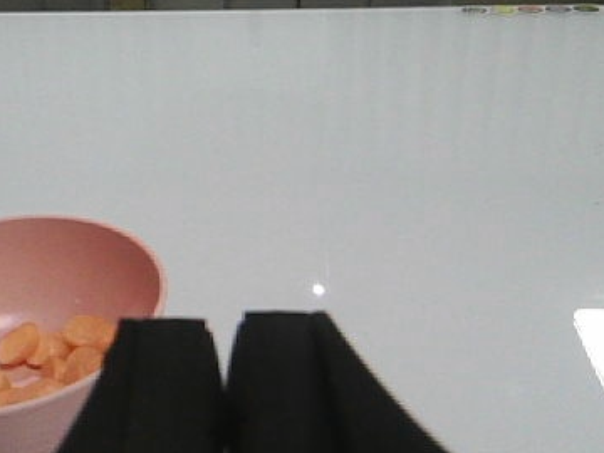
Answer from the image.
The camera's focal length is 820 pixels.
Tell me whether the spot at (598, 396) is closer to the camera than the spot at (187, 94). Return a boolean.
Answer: True
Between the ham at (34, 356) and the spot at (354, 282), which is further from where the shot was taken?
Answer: The spot at (354, 282).
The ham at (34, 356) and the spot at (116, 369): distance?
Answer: 29.3cm.
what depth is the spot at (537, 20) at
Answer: 83.7cm.
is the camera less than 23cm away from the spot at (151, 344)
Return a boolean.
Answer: True
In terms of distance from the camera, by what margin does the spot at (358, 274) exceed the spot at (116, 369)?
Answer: 35.3cm.
